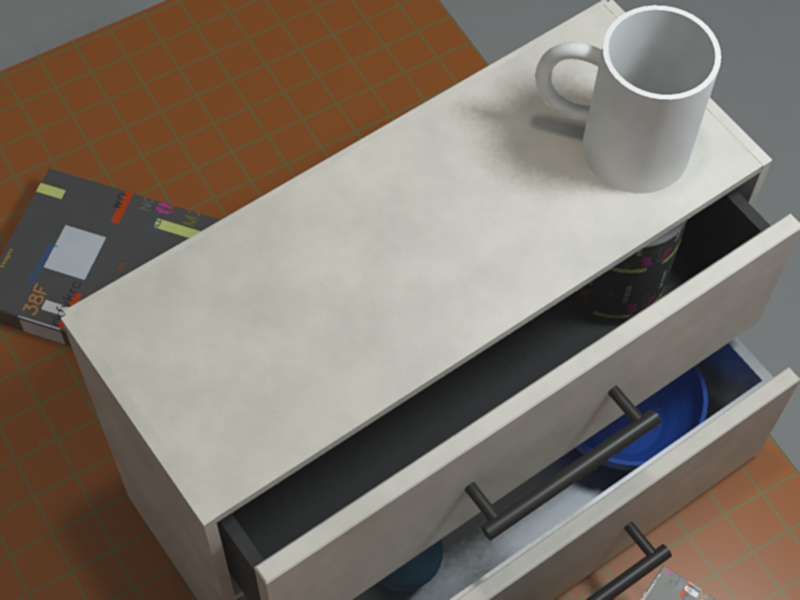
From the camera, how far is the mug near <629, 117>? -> Its depth is about 883 mm.
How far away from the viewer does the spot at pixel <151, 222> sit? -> Close to 1233 mm.
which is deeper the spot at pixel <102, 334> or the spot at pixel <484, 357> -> The spot at pixel <484, 357>, it's more distant.
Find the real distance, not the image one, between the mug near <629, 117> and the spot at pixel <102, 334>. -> About 333 mm.
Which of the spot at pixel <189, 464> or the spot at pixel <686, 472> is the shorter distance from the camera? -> Looks like the spot at pixel <189, 464>.
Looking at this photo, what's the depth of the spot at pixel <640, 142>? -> That's 899 mm.
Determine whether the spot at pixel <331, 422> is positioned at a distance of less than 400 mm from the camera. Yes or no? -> no
